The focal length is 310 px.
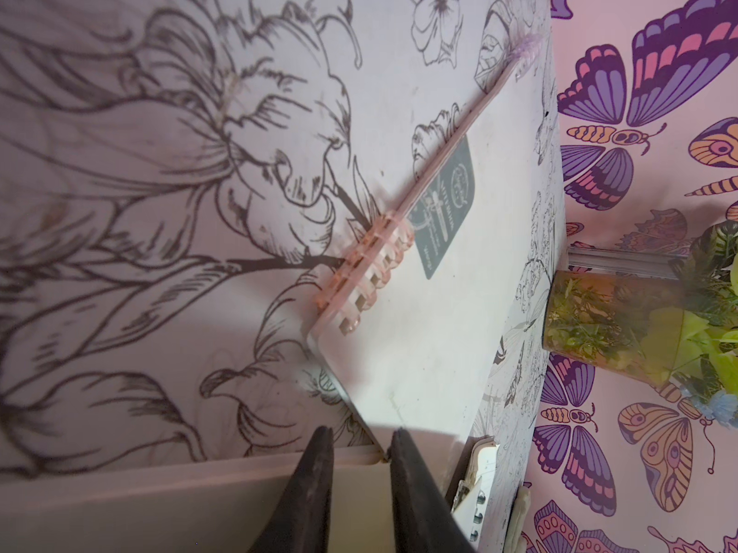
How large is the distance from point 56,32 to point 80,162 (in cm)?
1.8

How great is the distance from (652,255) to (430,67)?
79.1cm

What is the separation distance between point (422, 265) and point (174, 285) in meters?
0.095

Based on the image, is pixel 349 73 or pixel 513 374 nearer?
pixel 349 73

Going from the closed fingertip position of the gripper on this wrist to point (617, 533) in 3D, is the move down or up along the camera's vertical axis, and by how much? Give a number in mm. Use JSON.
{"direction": "down", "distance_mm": 407}

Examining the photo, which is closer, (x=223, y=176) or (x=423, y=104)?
(x=223, y=176)

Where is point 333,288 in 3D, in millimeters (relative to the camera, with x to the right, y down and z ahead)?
(-11, 4, 99)

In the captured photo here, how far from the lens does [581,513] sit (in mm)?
635

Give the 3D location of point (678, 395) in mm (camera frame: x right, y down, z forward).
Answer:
(600, 215, 614)

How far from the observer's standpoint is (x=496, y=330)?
257mm

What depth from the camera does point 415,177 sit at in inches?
5.28

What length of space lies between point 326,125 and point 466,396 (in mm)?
184

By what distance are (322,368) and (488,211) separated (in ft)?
0.467

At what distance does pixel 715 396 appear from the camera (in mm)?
410

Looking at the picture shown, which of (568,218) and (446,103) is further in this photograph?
(568,218)

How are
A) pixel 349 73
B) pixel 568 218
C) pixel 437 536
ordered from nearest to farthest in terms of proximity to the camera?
pixel 437 536 < pixel 349 73 < pixel 568 218

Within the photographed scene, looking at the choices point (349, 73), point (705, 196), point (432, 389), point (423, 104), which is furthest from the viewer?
point (705, 196)

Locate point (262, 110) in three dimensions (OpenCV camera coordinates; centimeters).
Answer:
(-2.6, -3.7, 7.4)

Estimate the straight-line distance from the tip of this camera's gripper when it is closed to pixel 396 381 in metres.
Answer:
0.039

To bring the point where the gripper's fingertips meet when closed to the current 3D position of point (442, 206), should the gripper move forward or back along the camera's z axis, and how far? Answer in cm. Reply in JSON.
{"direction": "forward", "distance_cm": 4.5}

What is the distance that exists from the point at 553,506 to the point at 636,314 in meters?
0.431

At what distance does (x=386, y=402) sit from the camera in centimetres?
12.8

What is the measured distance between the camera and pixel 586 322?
0.532m

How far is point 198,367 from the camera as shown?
7.1 cm

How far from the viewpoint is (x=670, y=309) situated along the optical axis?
453mm

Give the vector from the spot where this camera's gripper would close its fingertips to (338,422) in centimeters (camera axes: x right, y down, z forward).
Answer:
(-1.0, 0.3, 2.2)

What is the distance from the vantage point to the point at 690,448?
1.922 ft
